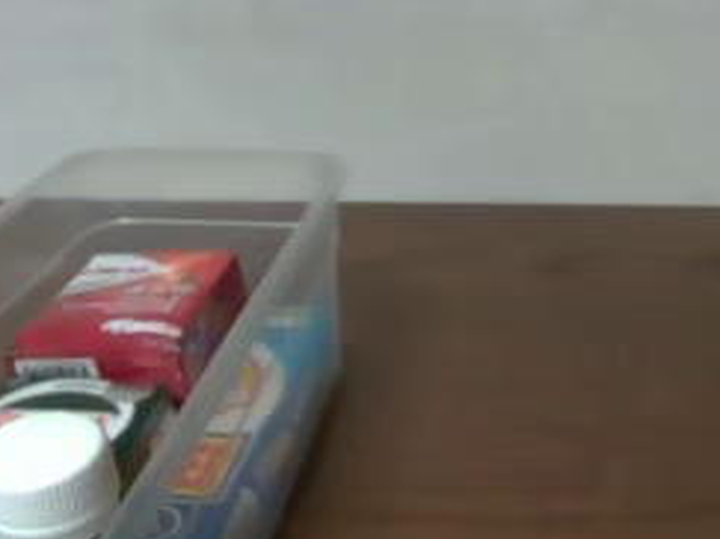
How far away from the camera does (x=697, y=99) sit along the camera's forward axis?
55.9cm

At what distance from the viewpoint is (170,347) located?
1.193ft

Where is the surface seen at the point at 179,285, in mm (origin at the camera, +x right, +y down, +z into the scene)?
(-71, 7, 401)

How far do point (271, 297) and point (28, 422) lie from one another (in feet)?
0.333

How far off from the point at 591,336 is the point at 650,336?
2.9cm

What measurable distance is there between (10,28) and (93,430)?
1.510 ft

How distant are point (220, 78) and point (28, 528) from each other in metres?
0.432

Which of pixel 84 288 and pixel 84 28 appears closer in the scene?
pixel 84 288

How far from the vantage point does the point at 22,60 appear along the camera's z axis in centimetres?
63.5

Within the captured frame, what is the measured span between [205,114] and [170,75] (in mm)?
31

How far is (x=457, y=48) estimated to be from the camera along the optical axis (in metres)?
0.576

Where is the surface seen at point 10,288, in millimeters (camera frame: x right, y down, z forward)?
(-136, 8, 399)

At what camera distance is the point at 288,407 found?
37.7 cm

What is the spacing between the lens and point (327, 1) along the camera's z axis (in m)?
0.579

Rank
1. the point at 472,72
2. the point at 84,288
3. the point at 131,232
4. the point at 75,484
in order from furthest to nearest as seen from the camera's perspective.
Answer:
the point at 472,72
the point at 131,232
the point at 84,288
the point at 75,484

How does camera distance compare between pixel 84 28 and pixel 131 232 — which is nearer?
pixel 131 232

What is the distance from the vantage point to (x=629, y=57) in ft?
1.827

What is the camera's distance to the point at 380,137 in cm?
61.1

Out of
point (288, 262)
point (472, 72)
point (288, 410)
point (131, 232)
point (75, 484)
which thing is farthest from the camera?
point (472, 72)

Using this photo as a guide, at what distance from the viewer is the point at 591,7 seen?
548 mm

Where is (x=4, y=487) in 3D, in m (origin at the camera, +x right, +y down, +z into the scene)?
(-0.077, 0.048, 0.219)

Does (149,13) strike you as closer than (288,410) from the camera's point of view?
No

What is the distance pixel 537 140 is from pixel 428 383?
21.4 centimetres
